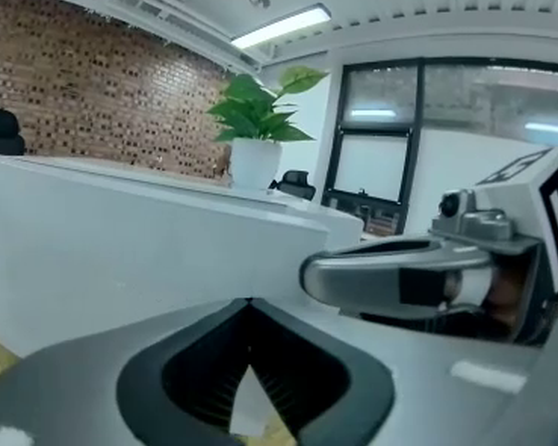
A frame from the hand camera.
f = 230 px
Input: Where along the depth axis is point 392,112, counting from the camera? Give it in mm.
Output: 2245 millimeters
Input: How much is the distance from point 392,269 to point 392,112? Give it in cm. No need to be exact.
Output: 274 centimeters
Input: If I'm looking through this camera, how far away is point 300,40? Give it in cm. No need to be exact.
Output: 240 centimeters
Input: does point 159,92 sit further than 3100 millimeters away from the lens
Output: no
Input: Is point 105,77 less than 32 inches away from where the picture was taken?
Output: no
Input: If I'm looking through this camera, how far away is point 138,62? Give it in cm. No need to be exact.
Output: 183 centimeters
